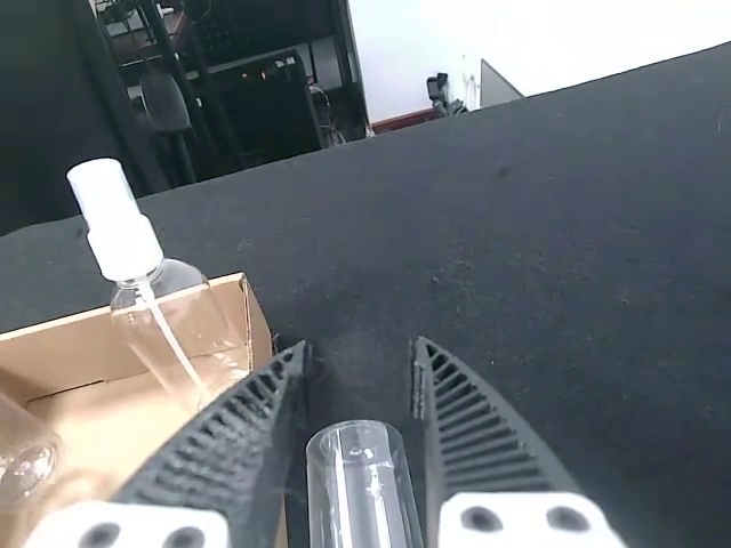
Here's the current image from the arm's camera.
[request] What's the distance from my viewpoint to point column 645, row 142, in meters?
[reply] Around 0.349 m.
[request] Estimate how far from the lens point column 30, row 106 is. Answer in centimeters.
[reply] Maybe 61.5 cm.
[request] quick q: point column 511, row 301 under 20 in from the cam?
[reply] Yes.
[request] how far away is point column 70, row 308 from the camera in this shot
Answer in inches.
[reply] It's roughly 13.9 in from the lens.
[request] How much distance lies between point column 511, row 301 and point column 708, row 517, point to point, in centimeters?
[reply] About 12.3 cm.
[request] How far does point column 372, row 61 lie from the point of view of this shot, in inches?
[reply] Looks like 51.6 in.
